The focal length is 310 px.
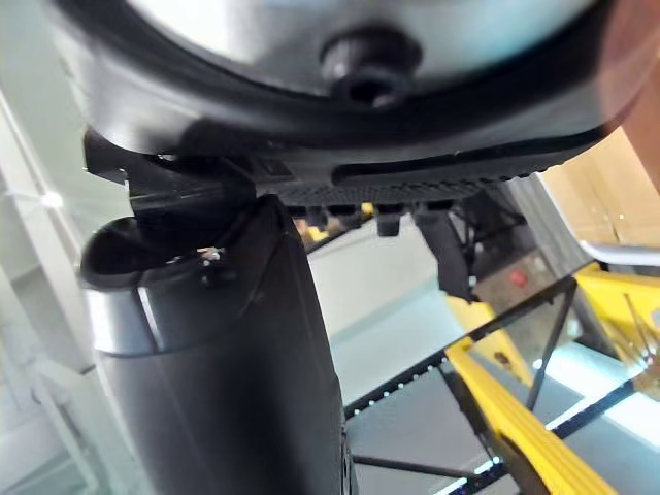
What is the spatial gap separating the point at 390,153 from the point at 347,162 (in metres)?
0.010

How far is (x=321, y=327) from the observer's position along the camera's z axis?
0.088 meters

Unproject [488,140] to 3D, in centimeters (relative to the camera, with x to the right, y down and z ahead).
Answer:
(3.1, -2.2, 6.3)

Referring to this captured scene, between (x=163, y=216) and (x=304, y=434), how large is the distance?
6.1 centimetres

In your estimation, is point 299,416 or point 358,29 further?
point 299,416

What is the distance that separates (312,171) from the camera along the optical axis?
0.073 metres

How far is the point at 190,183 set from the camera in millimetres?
69

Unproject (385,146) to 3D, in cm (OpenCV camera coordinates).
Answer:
(1.0, -2.1, 6.3)

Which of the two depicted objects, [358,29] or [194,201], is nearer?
[358,29]

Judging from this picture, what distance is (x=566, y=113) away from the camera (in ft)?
0.191

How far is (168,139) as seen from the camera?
6.4 cm

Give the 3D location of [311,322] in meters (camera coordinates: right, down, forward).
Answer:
(-0.006, 0.018, 0.081)

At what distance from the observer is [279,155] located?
66 mm

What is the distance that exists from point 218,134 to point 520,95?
5.7cm

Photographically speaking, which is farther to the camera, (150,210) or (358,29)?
(150,210)

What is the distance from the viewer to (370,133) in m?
0.062

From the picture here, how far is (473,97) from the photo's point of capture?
0.194 feet

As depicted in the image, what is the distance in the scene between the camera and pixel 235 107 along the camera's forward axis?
59mm

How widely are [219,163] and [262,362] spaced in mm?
44

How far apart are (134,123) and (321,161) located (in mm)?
38
